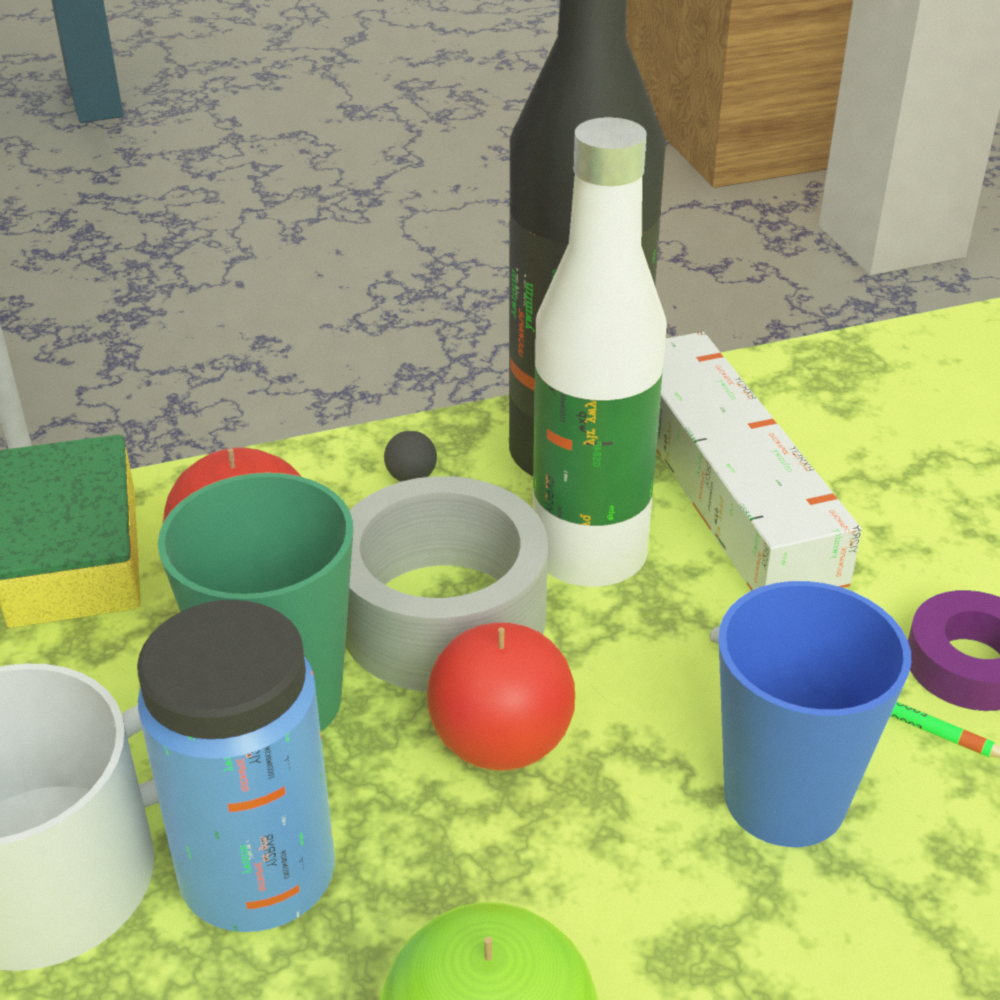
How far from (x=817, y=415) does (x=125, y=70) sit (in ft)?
9.14

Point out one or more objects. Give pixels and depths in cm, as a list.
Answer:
- cup [806,665]: 62.0 cm
- mug [82,848]: 54.3 cm

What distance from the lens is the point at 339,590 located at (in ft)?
2.00

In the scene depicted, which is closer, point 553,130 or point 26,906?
point 26,906

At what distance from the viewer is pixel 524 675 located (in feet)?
2.00

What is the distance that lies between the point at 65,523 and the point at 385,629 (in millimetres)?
176

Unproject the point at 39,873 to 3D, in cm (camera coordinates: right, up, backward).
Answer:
(-16.9, -13.7, -53.5)

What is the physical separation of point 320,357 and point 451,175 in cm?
67.3

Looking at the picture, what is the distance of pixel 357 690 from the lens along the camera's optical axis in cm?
68.1

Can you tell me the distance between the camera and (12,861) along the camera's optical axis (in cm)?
52.7

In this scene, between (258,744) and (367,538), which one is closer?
(258,744)

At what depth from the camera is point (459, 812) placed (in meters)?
0.63

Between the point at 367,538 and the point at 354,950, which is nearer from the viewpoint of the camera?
the point at 354,950

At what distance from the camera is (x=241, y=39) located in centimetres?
341.3

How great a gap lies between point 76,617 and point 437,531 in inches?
7.17

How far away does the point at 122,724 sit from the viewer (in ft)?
1.85

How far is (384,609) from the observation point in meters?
0.66

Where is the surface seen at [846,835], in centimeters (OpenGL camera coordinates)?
(14.6, -14.2, -61.6)
